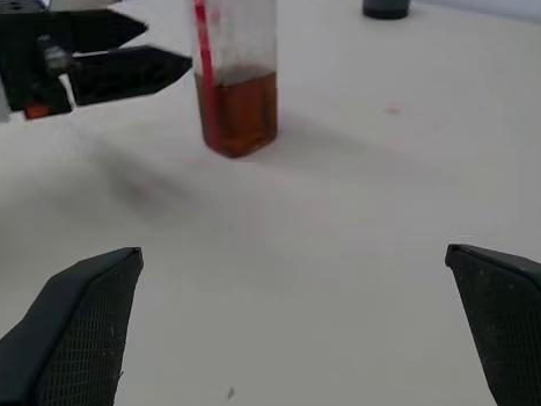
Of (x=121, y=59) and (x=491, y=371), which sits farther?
(x=121, y=59)

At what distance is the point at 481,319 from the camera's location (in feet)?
0.30

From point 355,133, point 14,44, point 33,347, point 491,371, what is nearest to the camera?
point 33,347

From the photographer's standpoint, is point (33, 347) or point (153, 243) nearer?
point (33, 347)

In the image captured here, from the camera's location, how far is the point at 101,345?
2.97 inches

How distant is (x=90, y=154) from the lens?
35.5 cm

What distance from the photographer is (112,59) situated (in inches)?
11.15

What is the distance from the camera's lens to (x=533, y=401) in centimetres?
7.3

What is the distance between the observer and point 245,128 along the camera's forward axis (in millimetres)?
341

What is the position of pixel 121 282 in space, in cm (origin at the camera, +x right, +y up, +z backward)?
(-2.9, -1.5, -8.7)

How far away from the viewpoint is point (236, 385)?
192 millimetres

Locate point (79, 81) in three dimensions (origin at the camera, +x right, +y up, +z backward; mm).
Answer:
(-113, 72, -268)

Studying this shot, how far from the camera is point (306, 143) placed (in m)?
0.36

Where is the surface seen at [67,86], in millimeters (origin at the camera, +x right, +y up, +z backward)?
(-158, 91, -353)

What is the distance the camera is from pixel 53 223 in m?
0.29

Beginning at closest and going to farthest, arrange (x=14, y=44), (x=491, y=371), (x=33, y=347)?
1. (x=33, y=347)
2. (x=491, y=371)
3. (x=14, y=44)

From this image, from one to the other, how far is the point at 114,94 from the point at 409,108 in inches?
9.85

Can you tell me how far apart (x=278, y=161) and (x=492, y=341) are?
0.26m

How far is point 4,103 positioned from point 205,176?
0.438ft

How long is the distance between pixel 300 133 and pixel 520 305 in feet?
1.01

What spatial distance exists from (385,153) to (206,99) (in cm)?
13.9

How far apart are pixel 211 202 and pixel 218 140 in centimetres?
6.2
